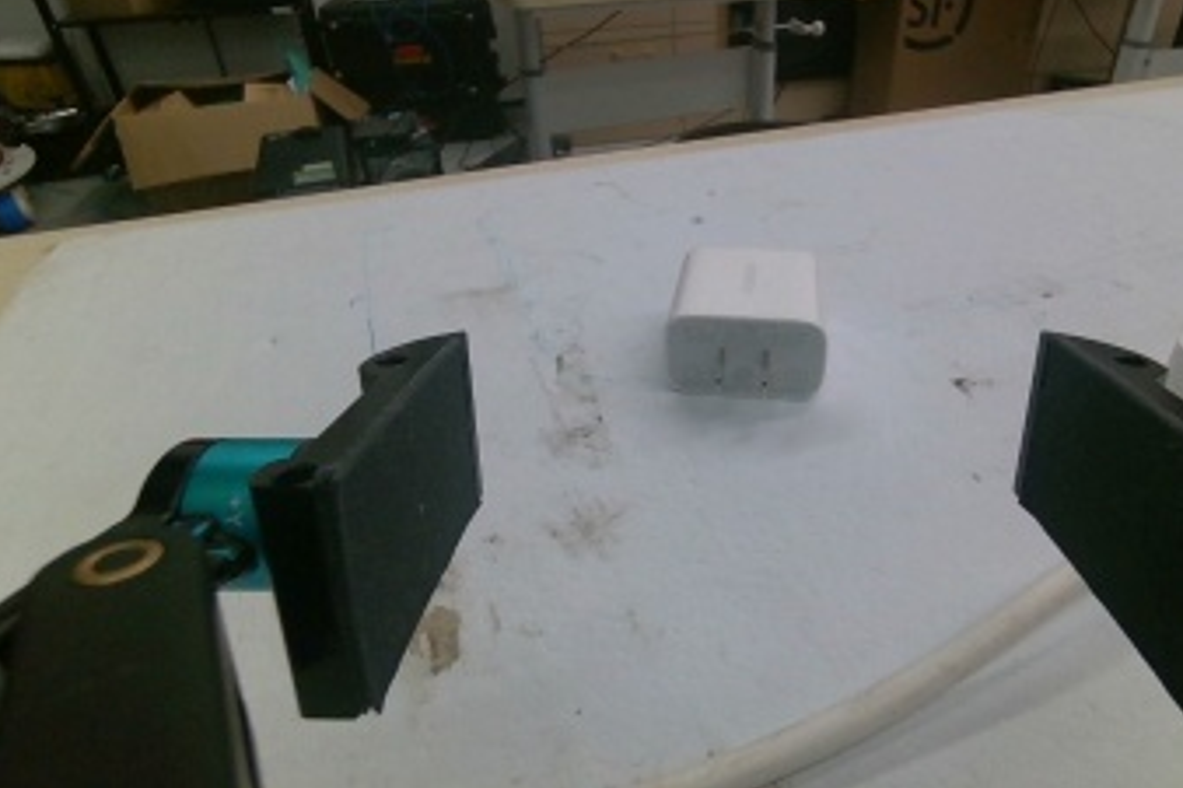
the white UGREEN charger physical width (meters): 0.043
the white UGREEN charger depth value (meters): 0.220
